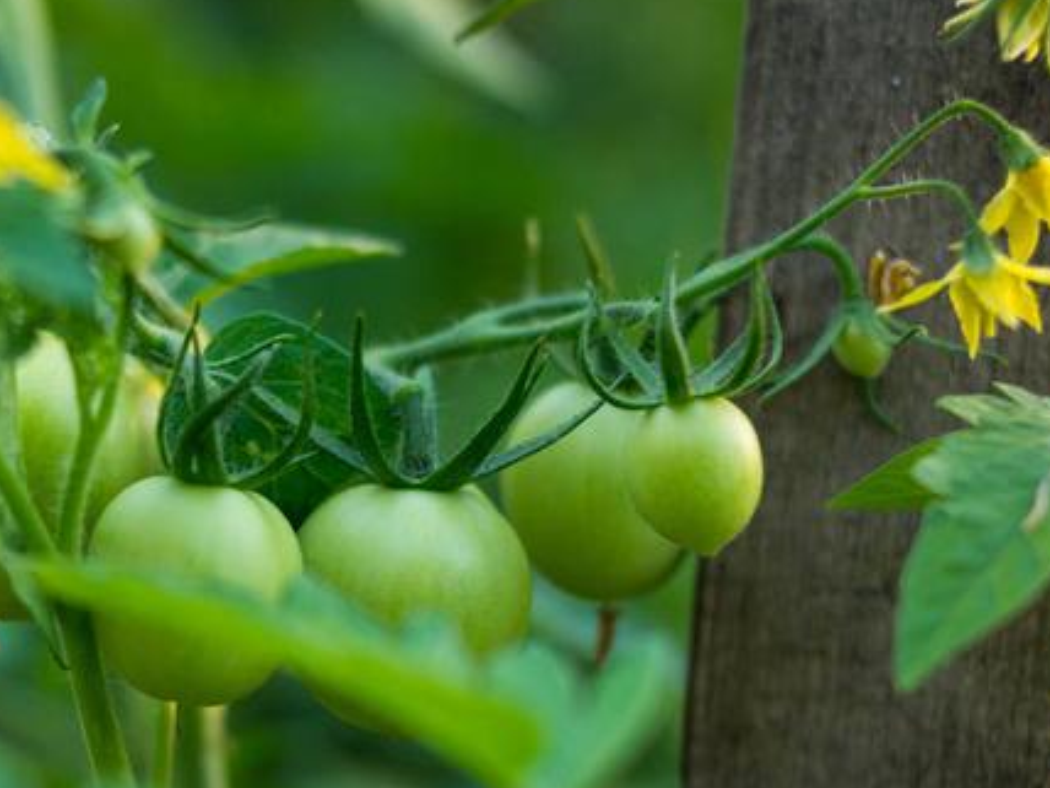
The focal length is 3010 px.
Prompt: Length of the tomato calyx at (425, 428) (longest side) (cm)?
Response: Around 3.8 centimeters.

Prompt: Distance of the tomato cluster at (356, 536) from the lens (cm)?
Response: Around 45.7 centimeters.

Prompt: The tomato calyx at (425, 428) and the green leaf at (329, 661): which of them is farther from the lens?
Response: The tomato calyx.

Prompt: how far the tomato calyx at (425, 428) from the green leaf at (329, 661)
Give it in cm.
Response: Around 12.6 centimeters.

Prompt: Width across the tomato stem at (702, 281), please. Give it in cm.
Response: Around 0.4 centimeters.

